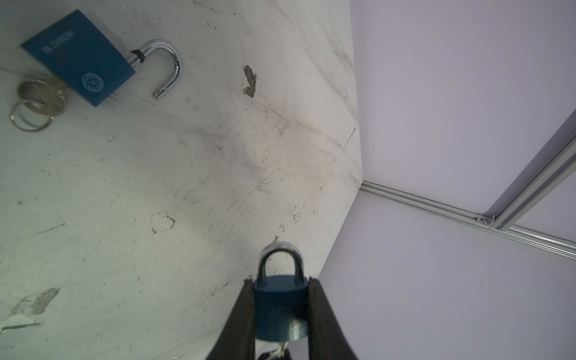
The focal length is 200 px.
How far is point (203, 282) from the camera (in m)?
0.258
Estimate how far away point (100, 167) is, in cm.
14.9
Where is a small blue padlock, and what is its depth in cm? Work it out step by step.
Location: (280, 291)
Edges: (253, 291), (307, 291)
Size in pixels = 307 - 253 = 54 px
Physical size: about 2.2 cm
Depth = focal length * physical size / size in pixels = 200 * 2.2 / 54 = 8.1 cm
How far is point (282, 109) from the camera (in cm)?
29.4
